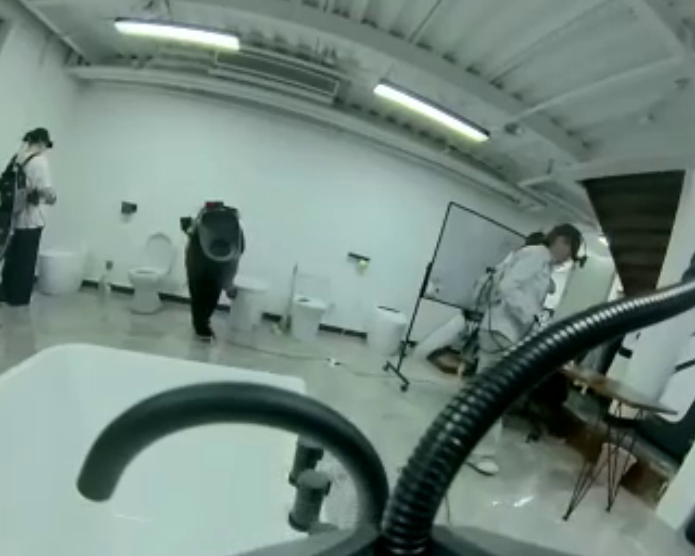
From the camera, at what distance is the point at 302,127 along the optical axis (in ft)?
12.054

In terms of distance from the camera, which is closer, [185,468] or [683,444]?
[185,468]

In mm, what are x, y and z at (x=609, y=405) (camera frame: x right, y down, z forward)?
(2060, 907, 1937)

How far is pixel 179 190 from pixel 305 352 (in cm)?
226.1

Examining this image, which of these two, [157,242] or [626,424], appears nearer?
[626,424]

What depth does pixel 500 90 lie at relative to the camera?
2.522m

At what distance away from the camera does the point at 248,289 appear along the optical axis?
3018 millimetres

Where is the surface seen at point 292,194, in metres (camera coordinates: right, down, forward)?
(-0.607, -0.921, 3.713)

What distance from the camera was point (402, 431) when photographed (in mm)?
1746

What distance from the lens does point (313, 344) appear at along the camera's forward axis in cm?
322.0

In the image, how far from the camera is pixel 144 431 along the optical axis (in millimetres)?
138

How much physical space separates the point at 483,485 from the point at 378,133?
3416 mm

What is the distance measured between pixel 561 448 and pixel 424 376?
1.400 metres

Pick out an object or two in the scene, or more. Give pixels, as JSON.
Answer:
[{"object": "black ribbed hose", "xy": [452, 441]}]

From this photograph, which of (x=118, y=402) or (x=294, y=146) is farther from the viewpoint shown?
(x=294, y=146)

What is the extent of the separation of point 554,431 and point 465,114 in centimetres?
309.5

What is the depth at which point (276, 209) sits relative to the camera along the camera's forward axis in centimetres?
369.5

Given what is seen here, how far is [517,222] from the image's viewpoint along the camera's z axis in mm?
4167
